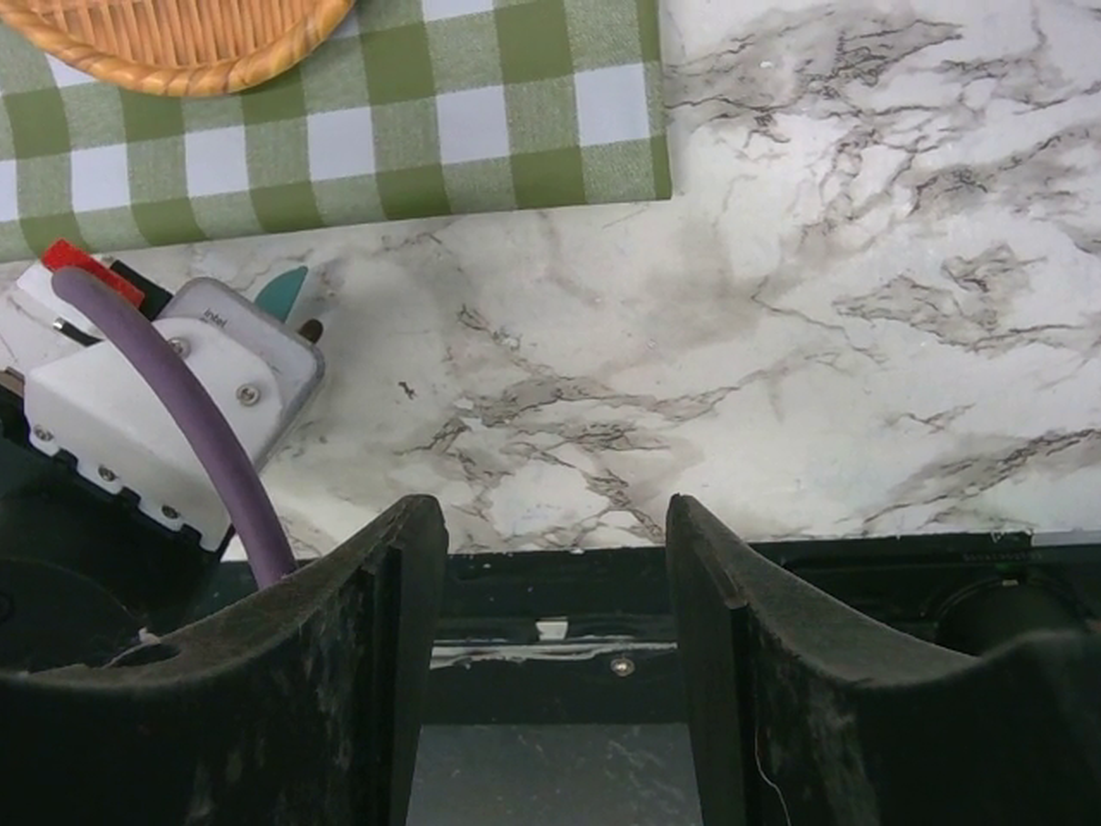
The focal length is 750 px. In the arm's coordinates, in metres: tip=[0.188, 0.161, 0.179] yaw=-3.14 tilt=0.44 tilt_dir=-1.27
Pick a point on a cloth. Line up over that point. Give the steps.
Cloth: pixel (360, 121)
Going straight down, the gripper lands at: (624, 281)
Gap right in the image ≈ -0.096 m
Gap up in the image ≈ 0.061 m
Image right, in the arm's axes = (cos(yaw), sin(yaw)) = (cos(-3.14), sin(-3.14)) = (-1.000, -0.002)
Image up, in the arm's axes = (-sin(yaw), cos(yaw)) = (0.002, -1.000)
Move = gap right × image right + gap up × image up = -0.096 × (-1.000, -0.002) + 0.061 × (0.002, -1.000) = (0.096, -0.061) m
Target = tip + move = (0.188, 0.161) + (0.096, -0.061) = (0.284, 0.100) m
Distance to move = √(0.096² + (-0.061)²) = 0.114 m
Lined up before moving (within 0.02 m)? 0.114 ≥ 0.02, so no
